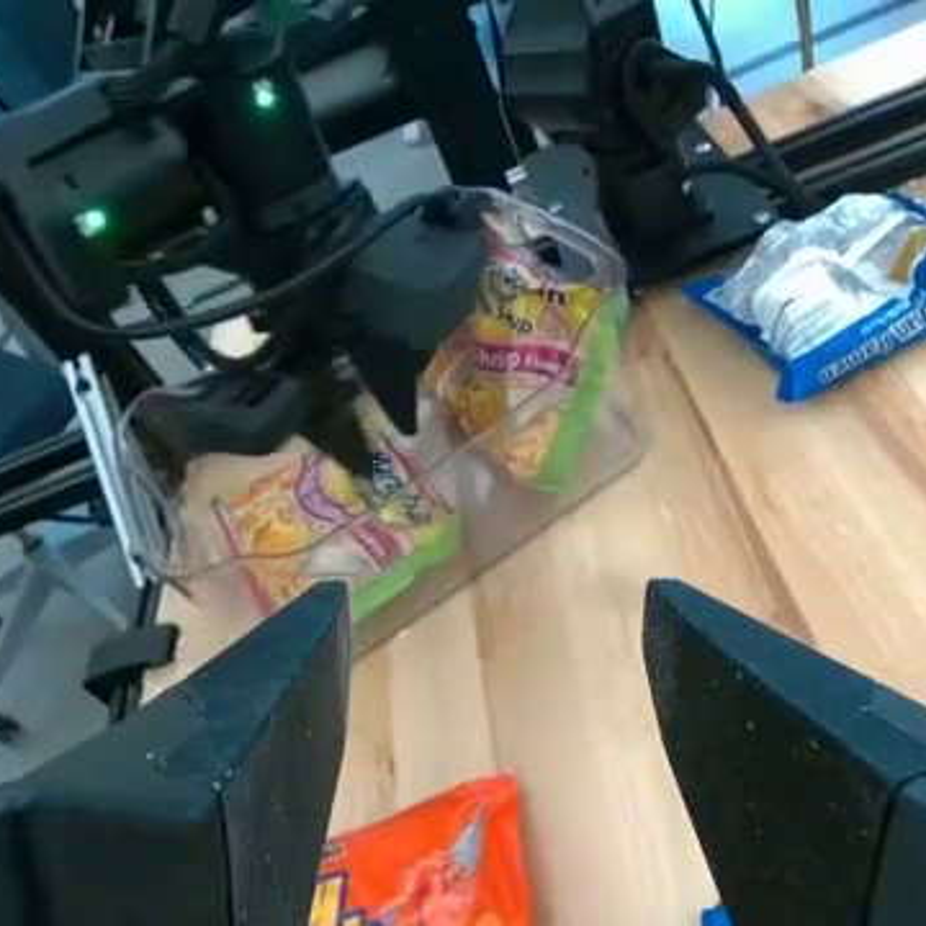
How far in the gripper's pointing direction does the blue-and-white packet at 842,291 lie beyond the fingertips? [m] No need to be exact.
About 0.32 metres
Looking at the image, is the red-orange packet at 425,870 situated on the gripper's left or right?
Left
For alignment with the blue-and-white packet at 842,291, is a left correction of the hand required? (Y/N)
N
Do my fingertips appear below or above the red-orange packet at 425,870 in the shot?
Above
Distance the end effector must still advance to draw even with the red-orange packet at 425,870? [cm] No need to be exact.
About 13 centimetres
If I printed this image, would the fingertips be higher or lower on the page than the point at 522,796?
Higher
